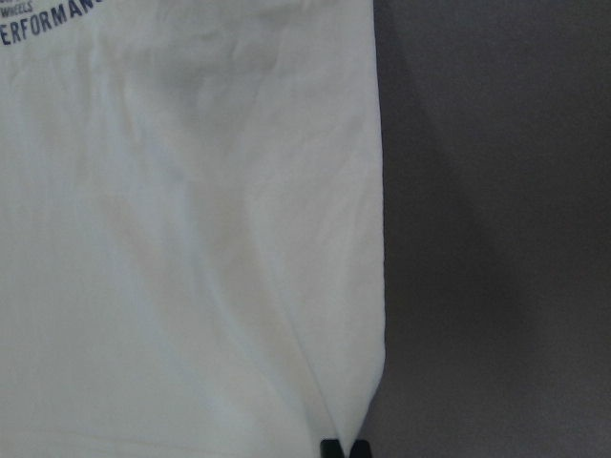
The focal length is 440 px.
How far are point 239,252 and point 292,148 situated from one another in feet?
0.187

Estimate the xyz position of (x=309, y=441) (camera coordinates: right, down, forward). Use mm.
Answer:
(1, 85, 176)

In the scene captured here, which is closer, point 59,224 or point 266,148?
point 266,148

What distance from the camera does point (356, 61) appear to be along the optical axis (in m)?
0.195

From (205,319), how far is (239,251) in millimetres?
41

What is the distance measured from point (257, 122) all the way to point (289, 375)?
116 millimetres

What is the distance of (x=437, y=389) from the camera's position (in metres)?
0.206

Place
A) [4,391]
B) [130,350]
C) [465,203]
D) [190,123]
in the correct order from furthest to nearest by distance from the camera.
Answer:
[4,391] → [130,350] → [190,123] → [465,203]

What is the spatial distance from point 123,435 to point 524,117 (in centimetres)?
26.4

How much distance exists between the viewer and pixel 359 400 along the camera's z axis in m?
0.164

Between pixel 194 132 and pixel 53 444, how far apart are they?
20.7cm

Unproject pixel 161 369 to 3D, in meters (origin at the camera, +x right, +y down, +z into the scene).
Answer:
(-0.078, 0.077, 0.238)

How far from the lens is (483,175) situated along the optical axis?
0.626 ft

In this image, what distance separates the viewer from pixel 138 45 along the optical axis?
0.220 meters

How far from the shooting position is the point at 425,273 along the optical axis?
0.659ft

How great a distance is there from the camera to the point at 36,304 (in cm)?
25.7

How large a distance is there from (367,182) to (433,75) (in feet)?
0.178

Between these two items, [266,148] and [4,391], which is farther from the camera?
[4,391]

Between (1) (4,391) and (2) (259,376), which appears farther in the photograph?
(1) (4,391)

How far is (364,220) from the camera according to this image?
18.9cm

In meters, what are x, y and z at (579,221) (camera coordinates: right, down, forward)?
(0.114, -0.002, 0.184)

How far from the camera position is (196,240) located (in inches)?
8.82

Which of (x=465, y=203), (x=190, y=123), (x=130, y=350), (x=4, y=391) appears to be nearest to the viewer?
(x=465, y=203)
